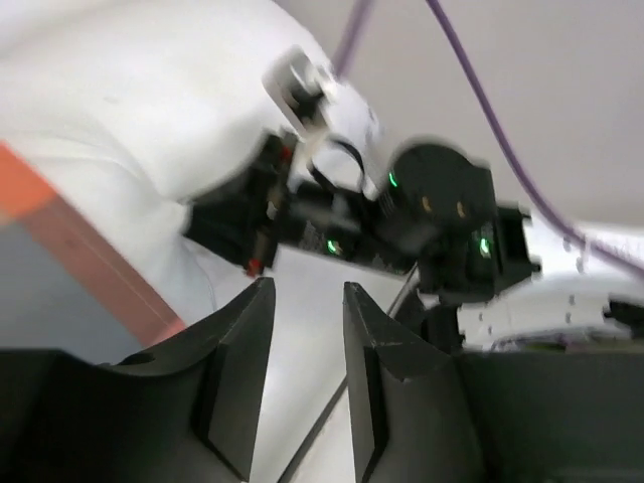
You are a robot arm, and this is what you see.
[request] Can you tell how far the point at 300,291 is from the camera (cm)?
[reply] Its depth is about 58.6cm.
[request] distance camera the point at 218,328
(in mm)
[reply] Roughly 94mm.
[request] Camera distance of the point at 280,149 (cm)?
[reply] Approximately 28.2cm.
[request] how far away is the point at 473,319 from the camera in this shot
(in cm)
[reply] I'd say 57.3cm.
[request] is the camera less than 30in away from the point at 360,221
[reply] Yes.
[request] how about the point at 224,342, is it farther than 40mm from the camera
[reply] Yes.
